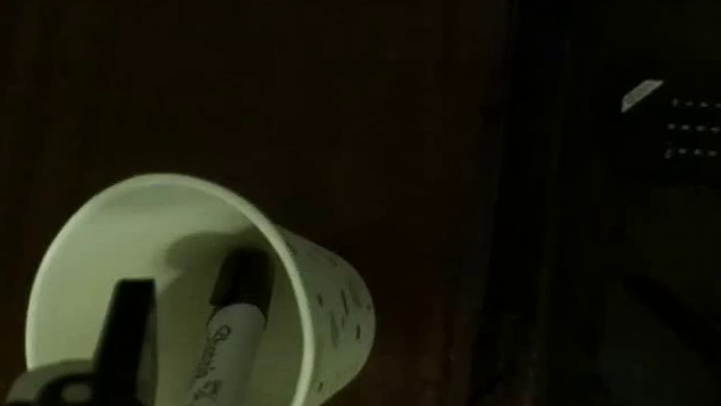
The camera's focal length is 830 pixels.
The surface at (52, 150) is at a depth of 0.39 metres.
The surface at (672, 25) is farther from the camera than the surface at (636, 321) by 0.38 metres.
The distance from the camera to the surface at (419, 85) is 0.33 metres.
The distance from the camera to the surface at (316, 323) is 0.22 metres.
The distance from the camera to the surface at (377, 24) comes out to 0.34 metres.
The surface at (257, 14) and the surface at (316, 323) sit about 0.18 metres from each other.
